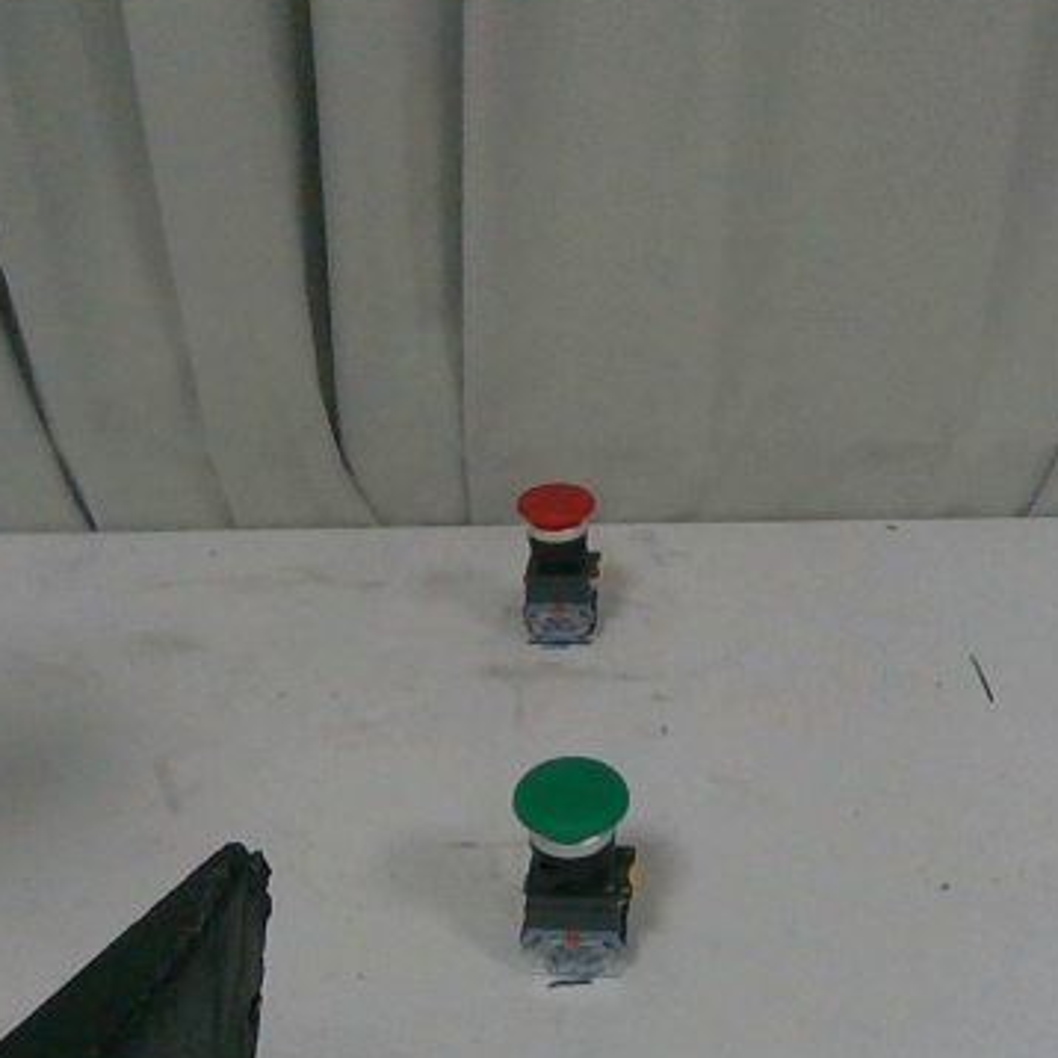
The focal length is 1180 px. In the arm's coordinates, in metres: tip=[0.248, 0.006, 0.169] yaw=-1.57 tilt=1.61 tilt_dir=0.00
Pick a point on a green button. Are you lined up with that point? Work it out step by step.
Green button: at (574, 799)
Going straight down, the gripper lands: below the picture
Error right in the picture ≈ -0.021 m
Error up in the picture ≈ 0.229 m
Picture right, in the arm's axes = (cos(yaw), sin(yaw)) = (cos(-1.57), sin(-1.57)) = (0.001, -1.000)
Picture up, in the arm's axes = (-sin(yaw), cos(yaw)) = (1.000, 0.001)
Move = error right × picture right + error up × picture up = -0.021 × (0.001, -1.000) + 0.229 × (1.000, 0.001) = (0.229, 0.021) m
Goal = tip + move = (0.248, 0.006) + (0.229, 0.021) = (0.477, 0.027) m
Length of the move = √(0.229² + 0.021²) = 0.230 m
Lined up (within 0.02 m)? 0.230 ≥ 0.02, so no
